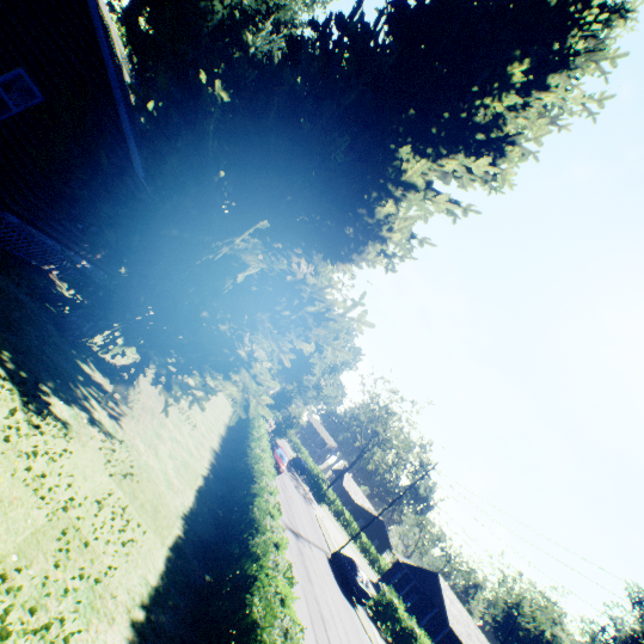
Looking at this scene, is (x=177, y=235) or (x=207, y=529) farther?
(x=207, y=529)

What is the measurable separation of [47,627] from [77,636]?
1.66 feet

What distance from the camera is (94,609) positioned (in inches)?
220

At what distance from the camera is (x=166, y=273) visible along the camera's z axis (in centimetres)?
965

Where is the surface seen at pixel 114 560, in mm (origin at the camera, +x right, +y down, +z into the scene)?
(-3606, 4165, 6680)

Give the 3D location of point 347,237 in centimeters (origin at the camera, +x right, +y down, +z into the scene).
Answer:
(85, -277, 1261)

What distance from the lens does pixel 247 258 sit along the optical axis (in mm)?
9891

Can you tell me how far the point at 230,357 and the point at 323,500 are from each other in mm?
46632

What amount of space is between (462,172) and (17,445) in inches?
520

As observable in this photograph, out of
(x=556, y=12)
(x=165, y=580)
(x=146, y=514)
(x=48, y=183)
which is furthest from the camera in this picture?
(x=556, y=12)

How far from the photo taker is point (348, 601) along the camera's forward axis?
24105mm

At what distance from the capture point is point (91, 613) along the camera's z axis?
5479 mm

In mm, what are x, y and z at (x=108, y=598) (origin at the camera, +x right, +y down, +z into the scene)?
(-3320, 4303, 5966)

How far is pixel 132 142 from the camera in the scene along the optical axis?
10576 mm

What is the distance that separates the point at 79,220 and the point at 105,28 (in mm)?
5485

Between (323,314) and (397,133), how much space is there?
5.49 m

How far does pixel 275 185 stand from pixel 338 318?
4.40 metres

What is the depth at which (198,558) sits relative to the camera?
958cm

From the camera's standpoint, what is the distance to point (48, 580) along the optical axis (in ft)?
17.2

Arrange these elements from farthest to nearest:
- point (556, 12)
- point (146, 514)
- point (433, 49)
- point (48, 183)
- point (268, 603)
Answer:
1. point (556, 12)
2. point (433, 49)
3. point (48, 183)
4. point (146, 514)
5. point (268, 603)

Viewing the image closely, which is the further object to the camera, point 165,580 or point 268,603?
point 165,580

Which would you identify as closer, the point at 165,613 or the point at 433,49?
the point at 165,613

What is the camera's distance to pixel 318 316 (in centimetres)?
1101
